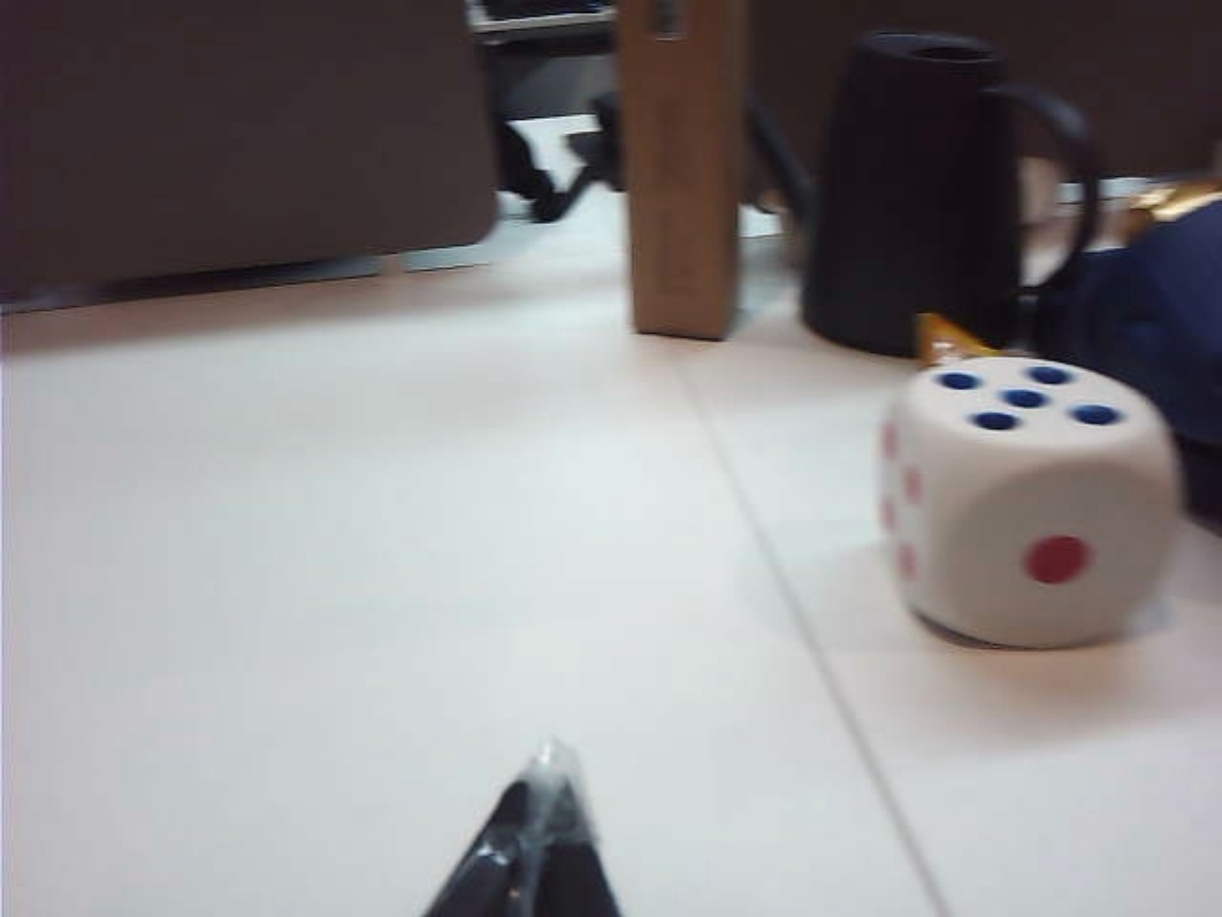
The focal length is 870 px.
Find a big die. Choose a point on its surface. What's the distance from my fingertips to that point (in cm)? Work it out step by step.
Where the fingertips would meet: pixel (540, 794), depth: about 9.6 cm
Big die: pixel (1026, 503), depth: about 28.4 cm
Forward = object depth - fingertip depth = 28.4 - 9.6 = 18.8 cm
Right of the fingertips: about 14.1 cm
Down from the fingertips: about -2.2 cm
Distance = sqrt(forward^2 + right^2 + down^2) = sqrt(18.8^2 + 14.1^2 + (-2.2)^2) = 23.6 cm
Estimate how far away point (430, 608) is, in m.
0.358
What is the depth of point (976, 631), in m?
0.313
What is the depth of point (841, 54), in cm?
67.3
